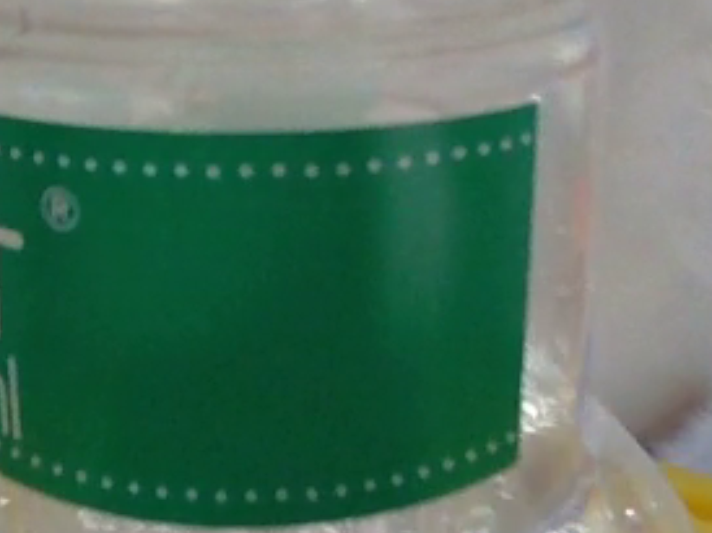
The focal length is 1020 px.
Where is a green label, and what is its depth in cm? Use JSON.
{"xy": [216, 331], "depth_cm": 7.0}
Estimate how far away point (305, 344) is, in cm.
7.1
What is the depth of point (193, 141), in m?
0.068
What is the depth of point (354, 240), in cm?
7.0
